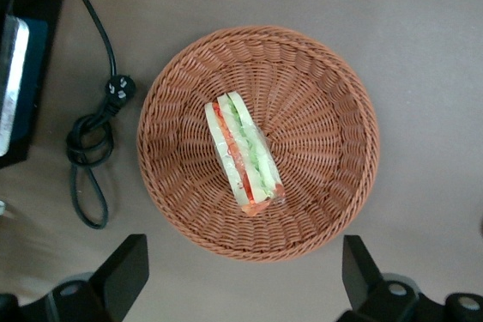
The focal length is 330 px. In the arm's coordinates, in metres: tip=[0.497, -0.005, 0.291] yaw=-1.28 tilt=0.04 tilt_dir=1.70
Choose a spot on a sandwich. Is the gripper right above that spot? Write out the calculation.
Sandwich: pixel (250, 167)
Going straight down, the gripper lands at: (268, 149)
Offset right in the picture ≈ -0.018 m
Offset up in the picture ≈ -0.016 m
Picture right, in the arm's axes = (cos(yaw), sin(yaw)) = (cos(-1.28), sin(-1.28)) = (0.287, -0.958)
Picture up, in the arm's axes = (-sin(yaw), cos(yaw)) = (0.958, 0.287)
Move = offset right × picture right + offset up × picture up = -0.018 × (0.287, -0.958) + (-0.016) × (0.958, 0.287) = (-0.020, 0.013) m
New position = tip + move = (0.497, -0.005) + (-0.020, 0.013) = (0.477, 0.008) m
Length of the move = √((-0.020)² + 0.013²) = 0.024 m
Lined up (within 0.02 m)? 0.024 ≥ 0.02, so no
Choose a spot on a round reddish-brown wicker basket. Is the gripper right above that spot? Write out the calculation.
Round reddish-brown wicker basket: pixel (307, 100)
Going straight down, the gripper lands at: (268, 149)
Offset right in the picture ≈ 0.048 m
Offset up in the picture ≈ 0.050 m
Picture right, in the arm's axes = (cos(yaw), sin(yaw)) = (cos(-1.28), sin(-1.28)) = (0.287, -0.958)
Picture up, in the arm's axes = (-sin(yaw), cos(yaw)) = (0.958, 0.287)
Move = offset right × picture right + offset up × picture up = 0.048 × (0.287, -0.958) + 0.050 × (0.958, 0.287) = (0.062, -0.032) m
New position = tip + move = (0.497, -0.005) + (0.062, -0.032) = (0.559, -0.037) m
Length of the move = √(0.062² + (-0.032)²) = 0.070 m
Lined up (within 0.02 m)? 0.070 ≥ 0.02, so no
